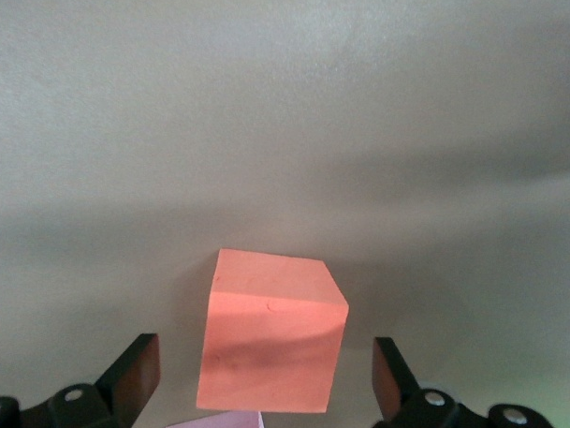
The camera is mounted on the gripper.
Tell me the distance from the camera to point x=188, y=22. In inches, please. Digits only.
7.1

Depth of the orange block seen at x=272, y=331 from the viewer? In inches, please. Digits only.
6.3

If I drew a straight line from the orange block seen at x=272, y=331 to point x=78, y=266, how long would it be? In inches, please. Digits only.
4.7

Which of the two, point x=23, y=180 or point x=89, y=394, is further from the camera?
point x=23, y=180

Not the pixel distance, the real one: how far is point x=188, y=22 from point x=404, y=44? In inches, please. Digits only.
4.5

the depth at point x=73, y=113? In inches, please. Digits only.
7.3

